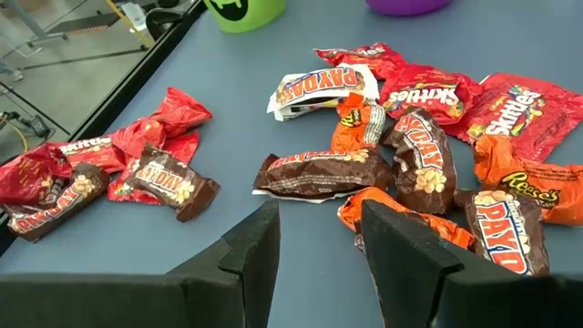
**Camera view: the dark brown candy at 162,177 left or right of the gripper?**
left

**How much farther forward along the gripper's axis is the orange candy packet at 361,113 than the fingertips, in metres?**
0.131 meters

**What about the orange-wrapped candy at 549,182, within 0.061 meters of the jaw tips? Answer yes or no.**
no

**Would you need to slide right to line up with the orange candy packet at 361,113? Answer yes or no.**
yes

